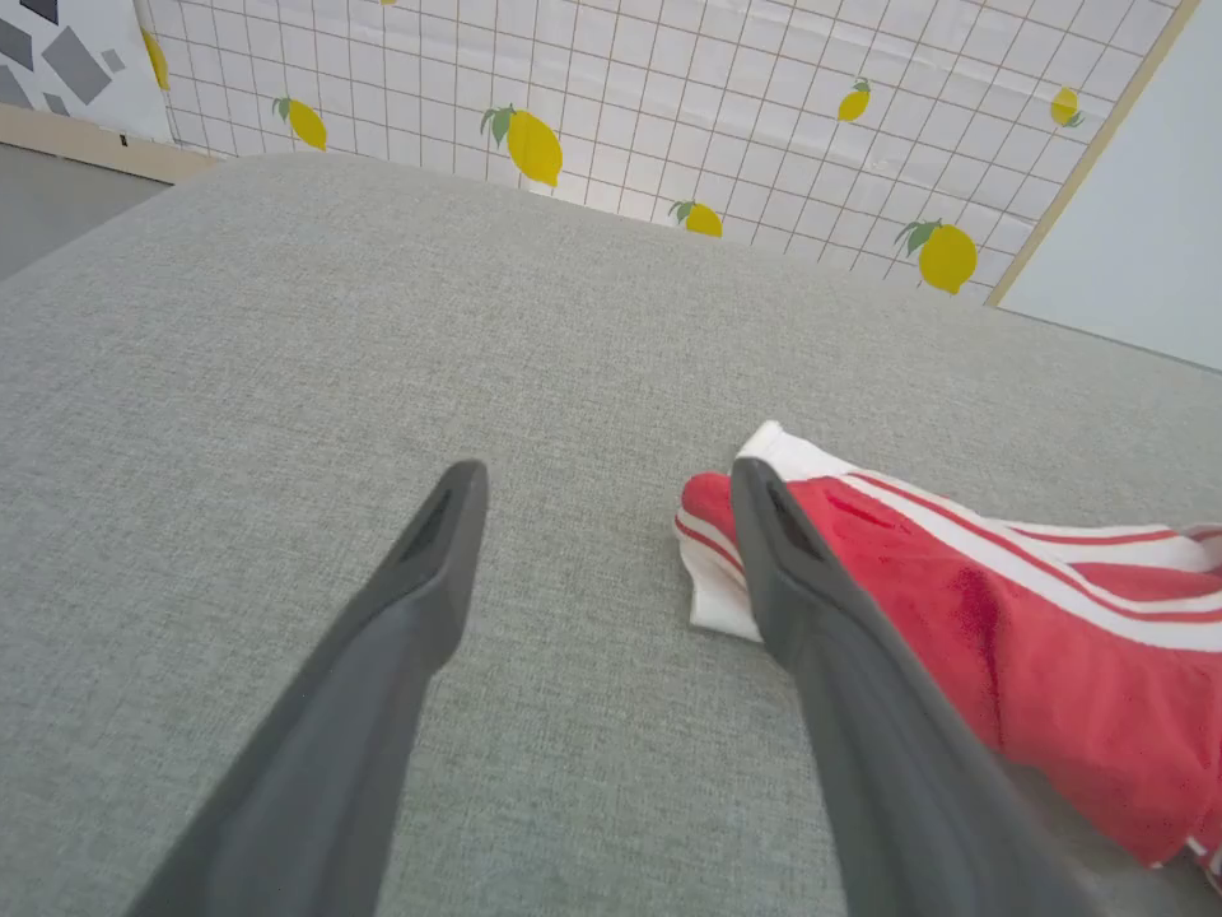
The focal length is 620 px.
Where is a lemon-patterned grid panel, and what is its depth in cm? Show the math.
Position in the image: (658, 102)
Opposite edges: (194, 150), (1087, 150)
Size in the image = 1087 - 194 = 893 px
Physical size ≈ 123.7 cm
Distance = focal length × physical size / size in the image = 620 × 123.7 / 893 = 85.9 cm
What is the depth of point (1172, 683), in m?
0.150
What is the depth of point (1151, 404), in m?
0.321
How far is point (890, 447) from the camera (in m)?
0.248
